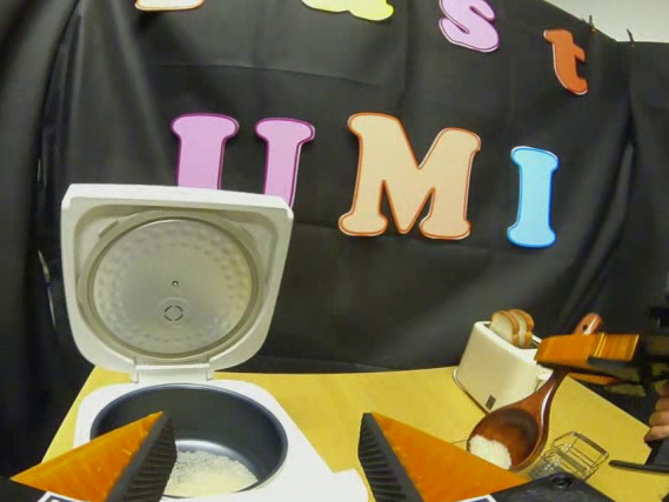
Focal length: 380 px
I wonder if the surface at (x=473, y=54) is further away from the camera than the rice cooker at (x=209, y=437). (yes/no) yes
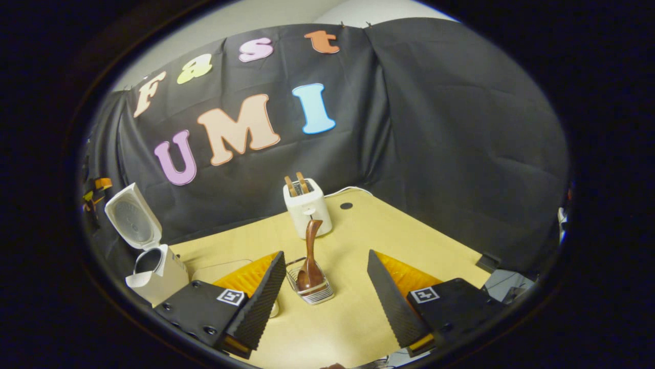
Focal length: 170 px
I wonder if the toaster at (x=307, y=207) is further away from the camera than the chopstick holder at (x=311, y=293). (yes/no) yes
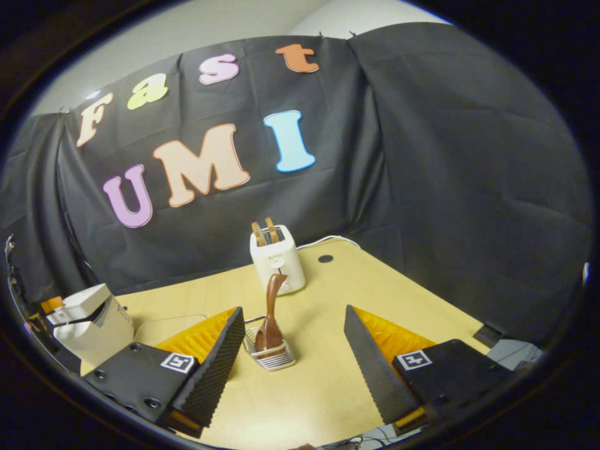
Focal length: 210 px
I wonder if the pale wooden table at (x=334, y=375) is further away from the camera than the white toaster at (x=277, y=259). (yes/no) no
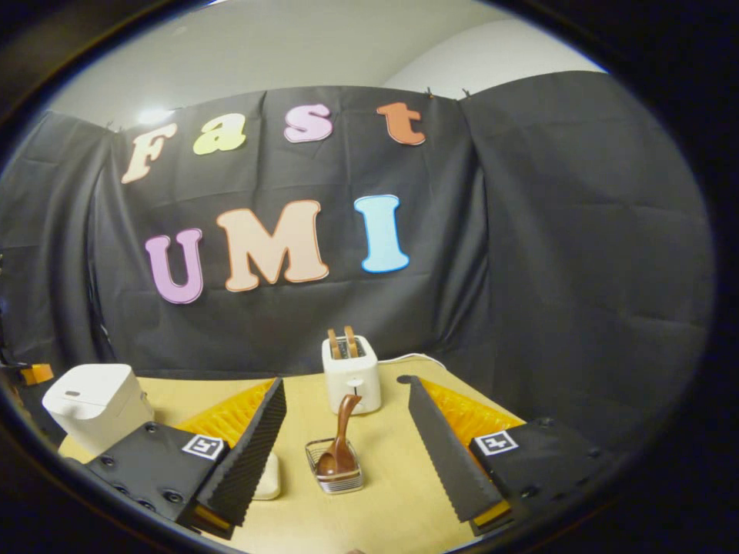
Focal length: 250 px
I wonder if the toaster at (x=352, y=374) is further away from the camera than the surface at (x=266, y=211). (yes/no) no
